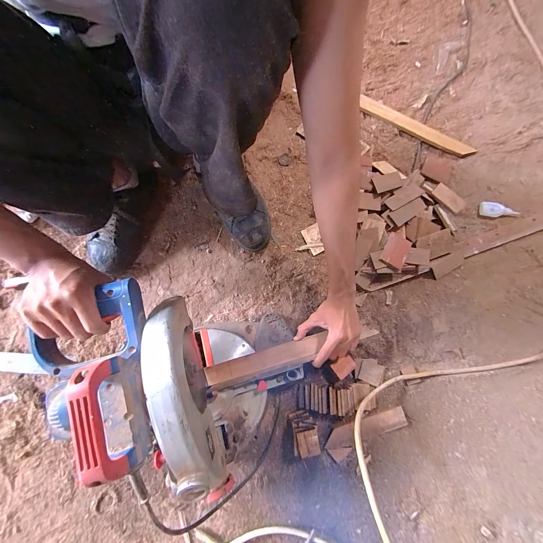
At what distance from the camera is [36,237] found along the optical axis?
32.7 cm

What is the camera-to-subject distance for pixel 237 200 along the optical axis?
36.1cm

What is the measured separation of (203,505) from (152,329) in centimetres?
39.4

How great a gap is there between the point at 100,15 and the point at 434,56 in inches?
33.01

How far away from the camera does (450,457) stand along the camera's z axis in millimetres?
480

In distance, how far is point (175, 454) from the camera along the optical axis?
28.8cm

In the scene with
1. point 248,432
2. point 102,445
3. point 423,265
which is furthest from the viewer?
point 423,265

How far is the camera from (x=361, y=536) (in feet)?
1.520

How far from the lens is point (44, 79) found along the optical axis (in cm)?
33.6

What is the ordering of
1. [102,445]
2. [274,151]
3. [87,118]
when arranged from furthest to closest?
[274,151] > [87,118] > [102,445]

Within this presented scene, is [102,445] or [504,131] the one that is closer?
[102,445]

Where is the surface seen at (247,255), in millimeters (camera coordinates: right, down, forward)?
(-57, -38, 587)

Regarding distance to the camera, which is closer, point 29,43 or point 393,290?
point 29,43

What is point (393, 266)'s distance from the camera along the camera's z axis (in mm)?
529

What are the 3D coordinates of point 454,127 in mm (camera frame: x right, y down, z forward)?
(482, -380, 656)

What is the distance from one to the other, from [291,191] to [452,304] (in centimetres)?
44.8

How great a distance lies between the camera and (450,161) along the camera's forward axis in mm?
636

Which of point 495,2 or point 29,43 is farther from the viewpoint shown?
point 495,2

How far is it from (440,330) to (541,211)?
37.0cm

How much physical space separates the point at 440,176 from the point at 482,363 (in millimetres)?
442

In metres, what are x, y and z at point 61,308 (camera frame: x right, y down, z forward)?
(-0.255, 0.044, 0.302)

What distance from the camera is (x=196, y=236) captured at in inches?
23.39

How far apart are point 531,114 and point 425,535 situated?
993mm
